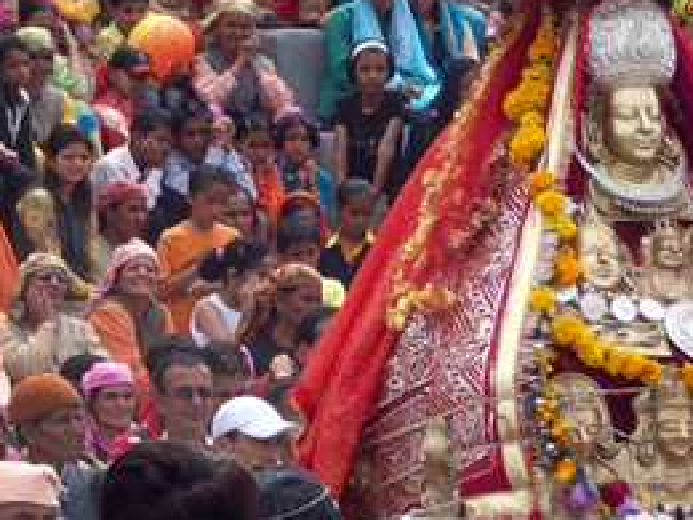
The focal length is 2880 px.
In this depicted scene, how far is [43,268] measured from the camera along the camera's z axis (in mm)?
10983

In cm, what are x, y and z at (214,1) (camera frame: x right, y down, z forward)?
(-68, -133, 1486)

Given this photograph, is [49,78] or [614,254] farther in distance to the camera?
[49,78]

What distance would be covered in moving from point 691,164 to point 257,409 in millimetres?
1475

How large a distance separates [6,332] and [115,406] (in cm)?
152

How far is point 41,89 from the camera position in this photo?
13.4 m

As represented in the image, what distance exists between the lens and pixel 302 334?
1055 cm

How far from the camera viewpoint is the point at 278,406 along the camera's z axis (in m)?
9.40

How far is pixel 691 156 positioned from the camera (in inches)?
310

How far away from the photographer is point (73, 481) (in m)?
8.45

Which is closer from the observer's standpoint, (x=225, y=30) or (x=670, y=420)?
(x=670, y=420)

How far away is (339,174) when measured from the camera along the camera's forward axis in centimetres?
1382

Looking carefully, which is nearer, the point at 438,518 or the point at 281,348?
the point at 438,518

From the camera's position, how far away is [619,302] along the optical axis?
294 inches

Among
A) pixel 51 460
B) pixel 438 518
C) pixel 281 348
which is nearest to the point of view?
pixel 438 518

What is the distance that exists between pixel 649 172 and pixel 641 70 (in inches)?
10.7

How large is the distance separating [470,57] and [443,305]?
681 cm

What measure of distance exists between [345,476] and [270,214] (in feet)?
18.9

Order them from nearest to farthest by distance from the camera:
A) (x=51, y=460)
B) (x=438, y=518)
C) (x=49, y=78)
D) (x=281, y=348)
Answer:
(x=438, y=518) < (x=51, y=460) < (x=281, y=348) < (x=49, y=78)

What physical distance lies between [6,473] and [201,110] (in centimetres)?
658

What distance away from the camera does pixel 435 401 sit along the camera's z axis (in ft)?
24.4

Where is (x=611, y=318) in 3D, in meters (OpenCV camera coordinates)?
(0.69, 0.15, 7.44)

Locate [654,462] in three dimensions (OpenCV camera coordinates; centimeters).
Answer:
(79, 52, 739)
